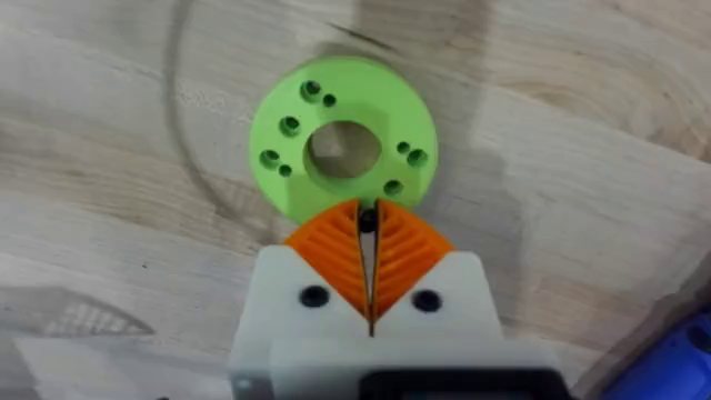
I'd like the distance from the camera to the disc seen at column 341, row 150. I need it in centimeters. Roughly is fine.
21 cm
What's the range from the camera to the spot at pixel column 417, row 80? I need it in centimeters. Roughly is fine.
20 cm
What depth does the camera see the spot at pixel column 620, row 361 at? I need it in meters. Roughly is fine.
0.29 m
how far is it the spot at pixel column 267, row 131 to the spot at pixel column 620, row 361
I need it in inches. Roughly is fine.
11 in
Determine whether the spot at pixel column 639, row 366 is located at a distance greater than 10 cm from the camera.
yes
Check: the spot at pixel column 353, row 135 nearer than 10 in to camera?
yes
